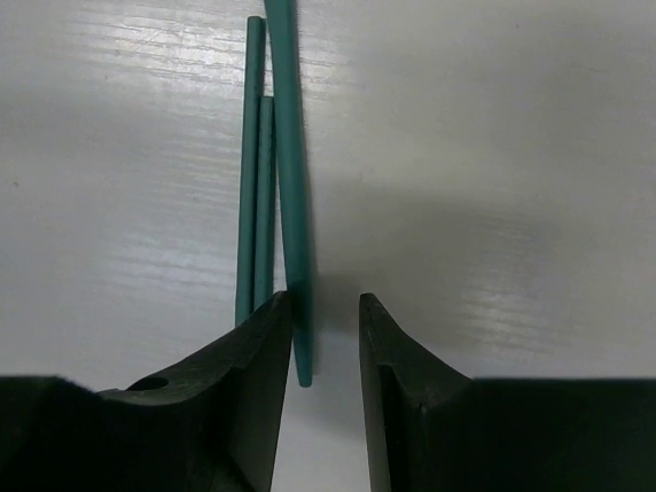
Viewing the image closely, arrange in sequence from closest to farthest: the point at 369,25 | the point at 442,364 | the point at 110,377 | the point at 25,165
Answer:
1. the point at 442,364
2. the point at 369,25
3. the point at 25,165
4. the point at 110,377

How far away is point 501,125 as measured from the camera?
13.0cm

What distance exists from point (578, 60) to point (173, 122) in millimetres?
120

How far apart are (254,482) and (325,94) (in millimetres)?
102

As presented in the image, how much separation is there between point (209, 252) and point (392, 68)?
84 millimetres

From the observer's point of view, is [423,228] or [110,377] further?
[110,377]

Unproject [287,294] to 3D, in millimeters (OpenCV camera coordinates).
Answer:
(-13, 15, 144)

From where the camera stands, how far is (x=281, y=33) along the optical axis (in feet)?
0.417

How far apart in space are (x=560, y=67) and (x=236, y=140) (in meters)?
0.097

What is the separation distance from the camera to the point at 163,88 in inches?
5.42

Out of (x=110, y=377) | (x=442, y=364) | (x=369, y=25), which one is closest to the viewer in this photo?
(x=442, y=364)

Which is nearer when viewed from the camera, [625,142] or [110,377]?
[625,142]

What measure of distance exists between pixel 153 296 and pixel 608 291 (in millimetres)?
155

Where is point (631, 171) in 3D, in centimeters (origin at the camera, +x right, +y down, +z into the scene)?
(9.0, -2.2, 13.0)

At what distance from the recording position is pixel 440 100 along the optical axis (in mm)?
130

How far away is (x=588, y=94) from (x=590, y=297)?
2.53 inches

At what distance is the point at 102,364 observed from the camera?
17.5 centimetres

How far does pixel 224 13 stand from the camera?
0.129 meters

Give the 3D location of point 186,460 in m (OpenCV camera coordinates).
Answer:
(-0.017, 0.026, 0.055)

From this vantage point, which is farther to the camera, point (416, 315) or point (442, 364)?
point (416, 315)

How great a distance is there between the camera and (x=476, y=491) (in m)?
0.031

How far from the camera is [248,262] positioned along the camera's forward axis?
0.496ft

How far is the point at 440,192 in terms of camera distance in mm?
139
